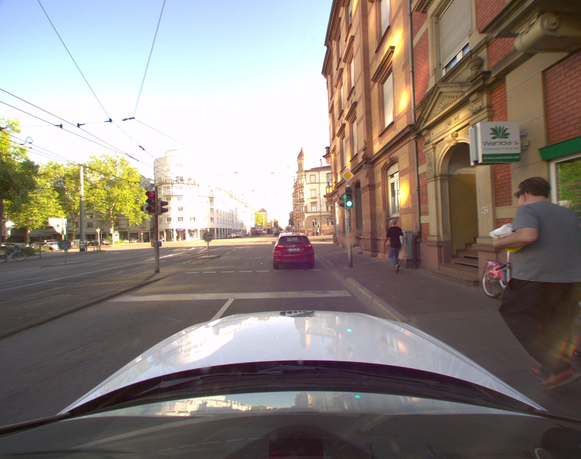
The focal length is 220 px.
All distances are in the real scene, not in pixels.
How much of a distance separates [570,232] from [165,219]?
68.3 meters

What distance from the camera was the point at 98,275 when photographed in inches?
314

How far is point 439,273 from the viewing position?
5.87 metres

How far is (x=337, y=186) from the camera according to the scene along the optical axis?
53.9ft

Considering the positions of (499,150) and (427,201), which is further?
(427,201)

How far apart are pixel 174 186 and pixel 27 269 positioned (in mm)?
52782

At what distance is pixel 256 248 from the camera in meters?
19.8

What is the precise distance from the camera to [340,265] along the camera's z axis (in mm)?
9259

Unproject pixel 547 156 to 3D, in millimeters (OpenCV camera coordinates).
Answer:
(4048, -1131, 3473)

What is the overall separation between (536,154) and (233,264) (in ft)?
32.8

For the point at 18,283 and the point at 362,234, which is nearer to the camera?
the point at 18,283

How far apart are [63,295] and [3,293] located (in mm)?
1901

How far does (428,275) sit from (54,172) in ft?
261

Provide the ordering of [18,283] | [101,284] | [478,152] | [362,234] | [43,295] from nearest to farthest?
1. [478,152]
2. [43,295]
3. [101,284]
4. [18,283]
5. [362,234]

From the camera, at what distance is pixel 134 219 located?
176 feet

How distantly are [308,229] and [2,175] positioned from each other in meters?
49.9

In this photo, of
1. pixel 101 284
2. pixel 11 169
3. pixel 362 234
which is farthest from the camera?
pixel 11 169

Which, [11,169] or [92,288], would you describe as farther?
[11,169]

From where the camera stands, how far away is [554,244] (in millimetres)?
1870

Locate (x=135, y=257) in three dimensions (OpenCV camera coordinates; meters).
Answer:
(-10.79, 1.95, 14.79)

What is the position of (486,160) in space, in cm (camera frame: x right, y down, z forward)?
(338, -117, 382)

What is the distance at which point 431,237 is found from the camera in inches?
258

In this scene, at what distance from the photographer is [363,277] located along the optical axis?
21.3 feet
